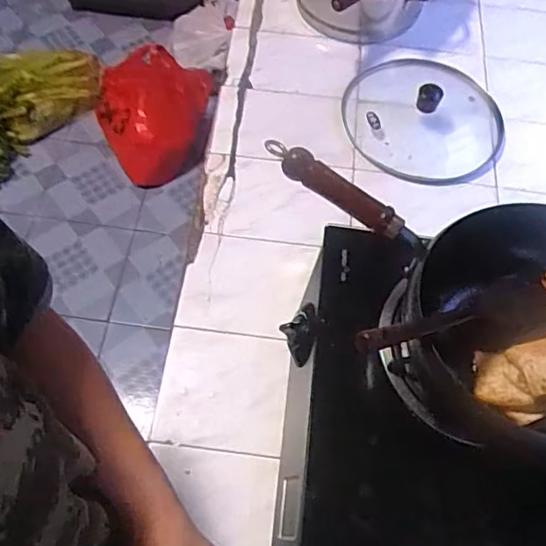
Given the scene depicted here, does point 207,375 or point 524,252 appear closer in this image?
point 524,252

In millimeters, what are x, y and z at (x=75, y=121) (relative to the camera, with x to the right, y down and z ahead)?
(-598, -458, 1719)

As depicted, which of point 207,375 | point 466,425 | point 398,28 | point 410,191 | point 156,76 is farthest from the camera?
point 156,76

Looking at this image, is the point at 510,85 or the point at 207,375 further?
the point at 510,85

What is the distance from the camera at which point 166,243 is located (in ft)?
5.195

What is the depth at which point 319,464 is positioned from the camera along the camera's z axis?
1.960 ft

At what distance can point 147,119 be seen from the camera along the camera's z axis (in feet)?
5.056

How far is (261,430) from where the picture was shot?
26.96 inches

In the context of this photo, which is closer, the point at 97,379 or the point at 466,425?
the point at 97,379

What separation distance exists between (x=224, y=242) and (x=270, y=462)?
307 millimetres

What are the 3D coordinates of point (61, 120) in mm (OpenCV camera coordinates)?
(-644, -463, 1728)

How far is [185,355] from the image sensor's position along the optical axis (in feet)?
2.381

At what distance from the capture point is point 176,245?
1.583 metres

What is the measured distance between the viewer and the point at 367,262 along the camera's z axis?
71.0 centimetres

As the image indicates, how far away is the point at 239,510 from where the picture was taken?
0.639 meters

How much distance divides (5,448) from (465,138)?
32.18 inches

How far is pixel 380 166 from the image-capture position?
871mm

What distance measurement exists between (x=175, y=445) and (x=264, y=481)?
4.46 inches

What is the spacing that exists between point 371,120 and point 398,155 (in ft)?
0.235

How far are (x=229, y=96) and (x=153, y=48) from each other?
2.430 feet

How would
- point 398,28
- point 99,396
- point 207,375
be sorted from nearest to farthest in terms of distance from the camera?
1. point 99,396
2. point 207,375
3. point 398,28

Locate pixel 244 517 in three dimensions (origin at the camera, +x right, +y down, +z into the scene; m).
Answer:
(-0.032, 0.274, 0.636)

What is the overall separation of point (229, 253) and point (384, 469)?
361 mm
